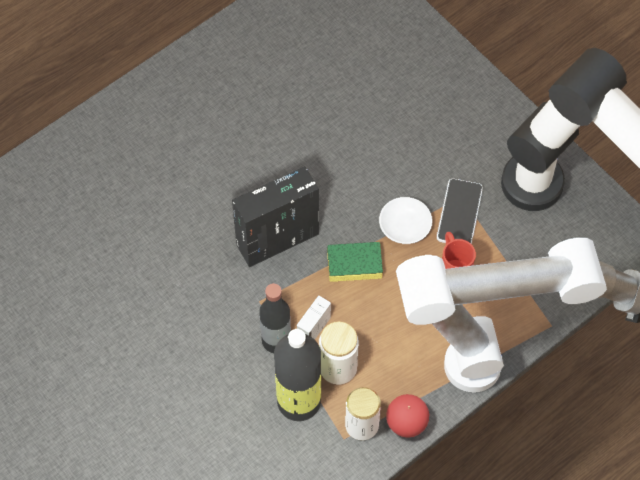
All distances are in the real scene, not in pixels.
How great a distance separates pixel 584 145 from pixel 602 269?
1306mm

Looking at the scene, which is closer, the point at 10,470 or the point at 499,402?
the point at 10,470

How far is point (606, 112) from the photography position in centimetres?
299.8

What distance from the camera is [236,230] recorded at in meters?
3.31

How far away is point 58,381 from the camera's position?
324.6 cm

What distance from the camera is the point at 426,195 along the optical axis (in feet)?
11.29

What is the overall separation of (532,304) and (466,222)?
0.23 m

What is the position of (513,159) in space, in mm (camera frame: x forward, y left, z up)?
(3443, -412, 171)

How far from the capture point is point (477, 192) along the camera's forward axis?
11.272 ft

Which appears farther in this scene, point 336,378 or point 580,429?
point 580,429

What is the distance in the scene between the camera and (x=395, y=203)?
11.192ft

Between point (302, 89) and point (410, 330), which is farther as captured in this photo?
point (302, 89)

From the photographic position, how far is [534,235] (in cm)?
339.8

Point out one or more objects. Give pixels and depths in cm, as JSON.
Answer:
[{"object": "bowl", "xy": [405, 220], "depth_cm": 341.0}, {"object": "sponge", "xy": [354, 261], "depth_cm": 333.5}]

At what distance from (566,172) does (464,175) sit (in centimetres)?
21.9

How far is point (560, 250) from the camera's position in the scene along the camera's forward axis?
3.01 meters

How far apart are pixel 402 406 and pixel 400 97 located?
2.497 feet

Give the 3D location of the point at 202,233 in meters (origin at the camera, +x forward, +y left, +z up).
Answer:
(3.401, 0.247, 0.014)
